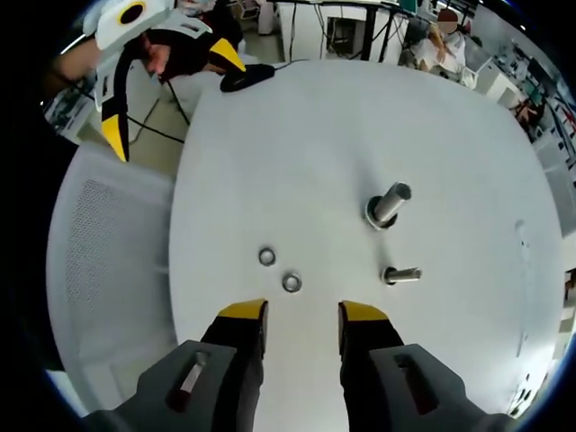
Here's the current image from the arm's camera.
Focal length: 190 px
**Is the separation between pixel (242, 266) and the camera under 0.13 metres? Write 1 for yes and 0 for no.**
0

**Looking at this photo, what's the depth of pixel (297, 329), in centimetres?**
16.6 centimetres from the camera.

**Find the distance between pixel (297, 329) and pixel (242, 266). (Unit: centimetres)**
Roughly 8.6 centimetres.

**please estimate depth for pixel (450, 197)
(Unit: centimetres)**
I'd say 19.7 centimetres.

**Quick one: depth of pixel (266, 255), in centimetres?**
19.3 centimetres from the camera.

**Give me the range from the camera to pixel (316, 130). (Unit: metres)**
The depth is 0.242 metres.

